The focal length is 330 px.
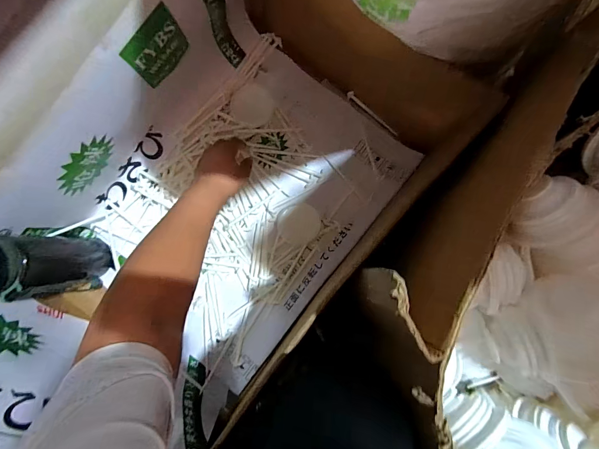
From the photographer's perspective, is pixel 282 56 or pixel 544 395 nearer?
pixel 544 395

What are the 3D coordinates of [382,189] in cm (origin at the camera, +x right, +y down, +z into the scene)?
(15.6, -6.6, 62.7)

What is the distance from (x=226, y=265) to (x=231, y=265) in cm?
1.1

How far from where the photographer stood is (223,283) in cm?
62.9

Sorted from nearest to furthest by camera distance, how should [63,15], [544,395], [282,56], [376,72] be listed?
1. [544,395]
2. [63,15]
3. [376,72]
4. [282,56]

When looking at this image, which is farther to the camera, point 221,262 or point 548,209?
point 221,262

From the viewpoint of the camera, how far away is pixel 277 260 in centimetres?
63.2

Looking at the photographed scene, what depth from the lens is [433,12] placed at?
31.6 cm

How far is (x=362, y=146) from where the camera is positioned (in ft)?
2.13

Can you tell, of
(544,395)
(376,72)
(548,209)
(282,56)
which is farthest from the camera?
(282,56)

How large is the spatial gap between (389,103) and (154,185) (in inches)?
18.26

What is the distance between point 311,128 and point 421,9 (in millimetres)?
339

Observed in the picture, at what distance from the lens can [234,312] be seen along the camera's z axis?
2.055ft

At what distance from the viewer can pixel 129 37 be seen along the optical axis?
16.82 inches

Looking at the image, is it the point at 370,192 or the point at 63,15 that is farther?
the point at 370,192

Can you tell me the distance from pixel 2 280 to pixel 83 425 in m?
0.30

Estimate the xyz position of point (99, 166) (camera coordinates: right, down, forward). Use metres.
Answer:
(-0.317, -0.093, 0.528)

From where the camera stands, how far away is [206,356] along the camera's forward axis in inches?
24.43

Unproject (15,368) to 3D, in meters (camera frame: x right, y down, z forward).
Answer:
(-0.368, 0.187, 0.432)

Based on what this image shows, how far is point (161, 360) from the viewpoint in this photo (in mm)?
278

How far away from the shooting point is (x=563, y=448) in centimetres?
28.5

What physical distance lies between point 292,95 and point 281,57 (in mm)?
82

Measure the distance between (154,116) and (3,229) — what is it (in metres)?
0.28
